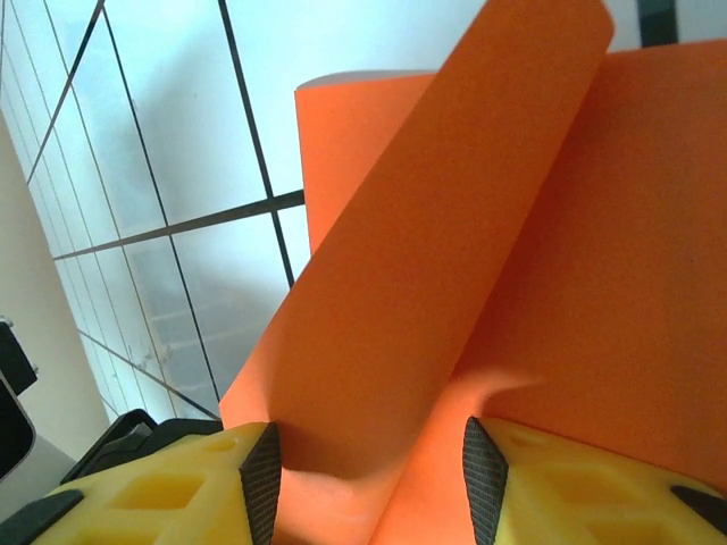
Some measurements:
Does the gap between the lens and the surface at <474, 522> exceed 60 millimetres?
Options: No | Yes

Yes

How far does the surface at <504, 471> lie from the point of view of this shot?
Options: 145 millimetres | 71 millimetres

71 millimetres

Guess how far the surface at <504, 124> is from the lens.
Options: 39 millimetres | 60 millimetres

60 millimetres

From where the camera stands, is the surface at <255, 208> or the paper at <454, 227> closer?
Options: the paper at <454, 227> | the surface at <255, 208>

the paper at <454, 227>

